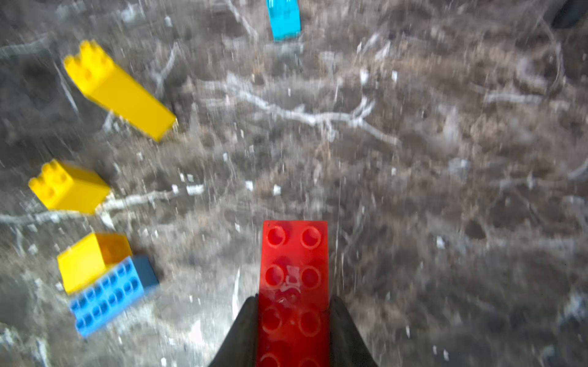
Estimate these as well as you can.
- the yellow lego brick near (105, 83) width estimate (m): 0.033
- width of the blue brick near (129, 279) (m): 0.034
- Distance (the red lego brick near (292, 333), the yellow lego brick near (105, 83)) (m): 0.214
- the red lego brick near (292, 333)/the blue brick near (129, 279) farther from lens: blue brick
